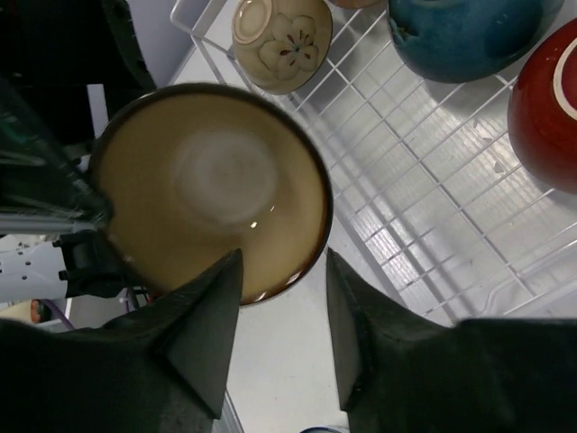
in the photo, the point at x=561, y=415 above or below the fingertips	below
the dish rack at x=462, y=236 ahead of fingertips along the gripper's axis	4.2 inches
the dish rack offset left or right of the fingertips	right: 6.0 inches
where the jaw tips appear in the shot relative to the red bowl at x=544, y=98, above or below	below
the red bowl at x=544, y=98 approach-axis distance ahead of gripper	3.8 inches
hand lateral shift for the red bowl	right: 5.7 inches
